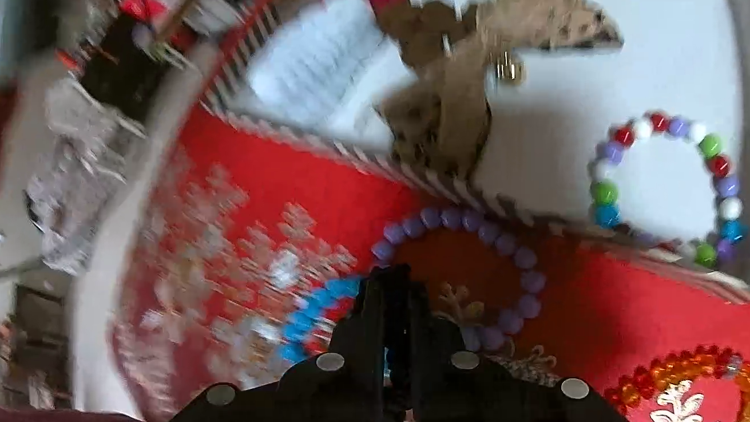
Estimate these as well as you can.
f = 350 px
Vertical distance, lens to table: 14 centimeters.
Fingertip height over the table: 2 centimeters.
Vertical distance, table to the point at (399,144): 3 centimeters.
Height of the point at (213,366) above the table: 0 centimeters.
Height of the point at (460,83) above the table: 3 centimeters.
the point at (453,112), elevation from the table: 3 centimeters.
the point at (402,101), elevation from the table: 3 centimeters.
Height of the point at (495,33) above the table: 3 centimeters.
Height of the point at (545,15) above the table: 3 centimeters.
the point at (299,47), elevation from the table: 5 centimeters.
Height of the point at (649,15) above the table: 0 centimeters.
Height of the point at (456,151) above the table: 2 centimeters.
